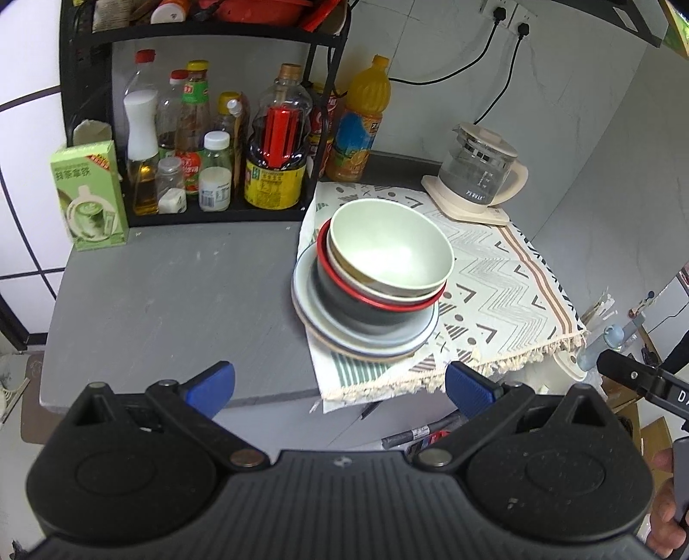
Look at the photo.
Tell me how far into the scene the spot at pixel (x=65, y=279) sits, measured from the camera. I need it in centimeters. Around 34.4 centimeters
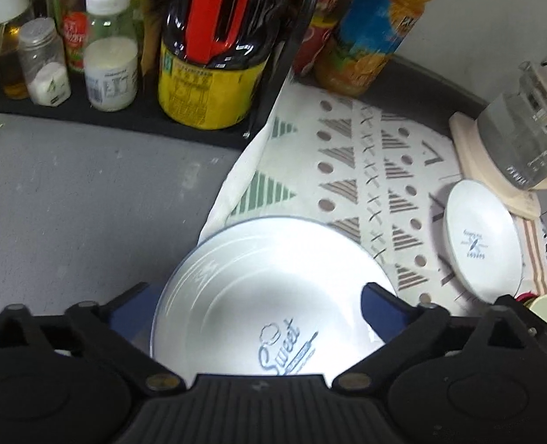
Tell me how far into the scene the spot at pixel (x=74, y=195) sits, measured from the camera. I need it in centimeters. Around 25.7 centimeters
